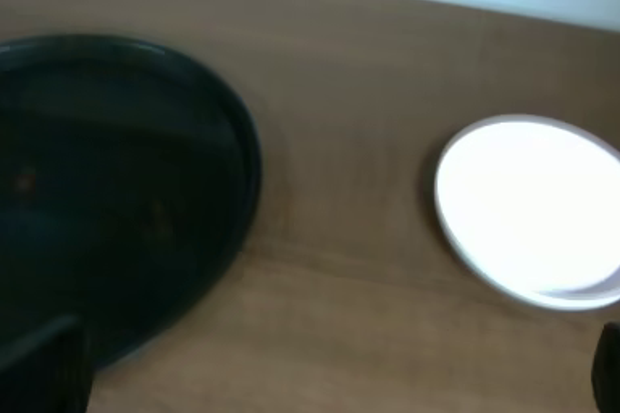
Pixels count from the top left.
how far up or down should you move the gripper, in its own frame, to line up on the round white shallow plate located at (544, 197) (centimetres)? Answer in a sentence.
Shift 16.3 cm down.

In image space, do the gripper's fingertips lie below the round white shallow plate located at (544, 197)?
Yes.

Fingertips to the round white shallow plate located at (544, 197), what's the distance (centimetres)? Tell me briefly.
Roughly 42.3 cm.

